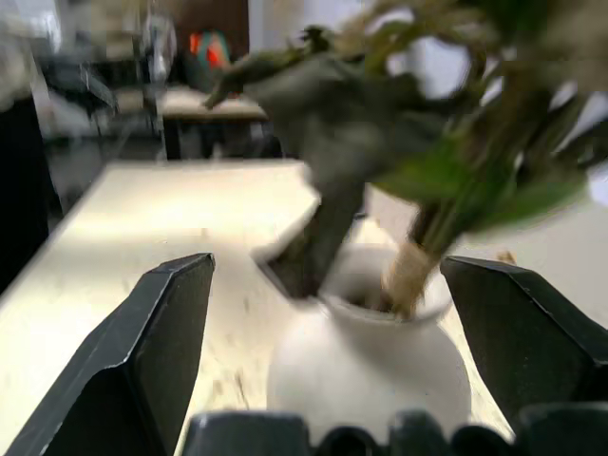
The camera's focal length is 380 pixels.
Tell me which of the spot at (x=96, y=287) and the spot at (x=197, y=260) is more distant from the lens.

The spot at (x=96, y=287)

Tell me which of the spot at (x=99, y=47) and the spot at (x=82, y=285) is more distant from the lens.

The spot at (x=82, y=285)

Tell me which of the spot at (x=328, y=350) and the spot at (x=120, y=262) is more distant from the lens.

The spot at (x=120, y=262)

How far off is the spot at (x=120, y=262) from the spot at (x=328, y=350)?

0.341 metres

